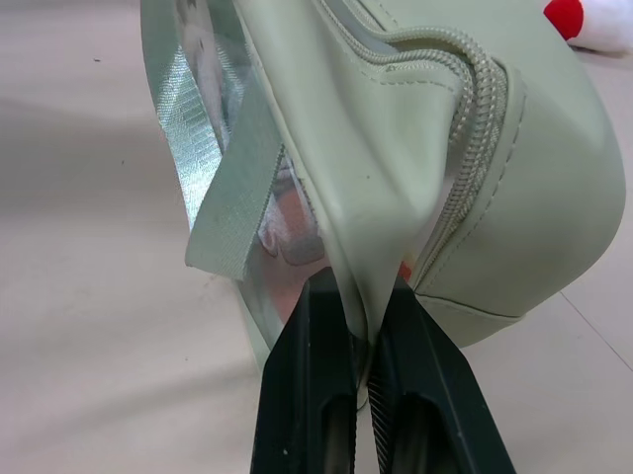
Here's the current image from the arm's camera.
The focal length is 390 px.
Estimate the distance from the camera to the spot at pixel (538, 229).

Around 8.5 cm

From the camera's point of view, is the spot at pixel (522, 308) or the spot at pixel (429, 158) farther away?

The spot at pixel (522, 308)

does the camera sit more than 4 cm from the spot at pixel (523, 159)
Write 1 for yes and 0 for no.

1

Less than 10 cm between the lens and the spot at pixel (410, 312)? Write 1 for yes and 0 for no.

1

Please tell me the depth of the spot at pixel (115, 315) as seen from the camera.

Around 18.7 cm

